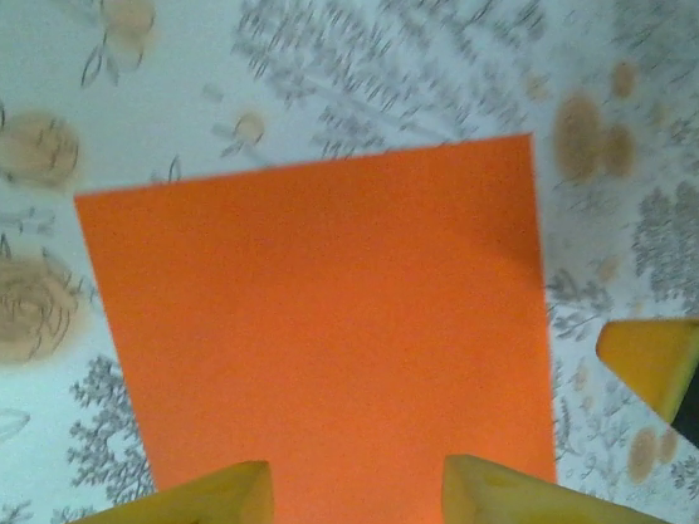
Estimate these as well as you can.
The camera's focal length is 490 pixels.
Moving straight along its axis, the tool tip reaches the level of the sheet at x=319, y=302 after 85 mm.
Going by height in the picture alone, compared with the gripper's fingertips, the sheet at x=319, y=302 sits higher.
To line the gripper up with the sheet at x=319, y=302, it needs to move 12 mm left.
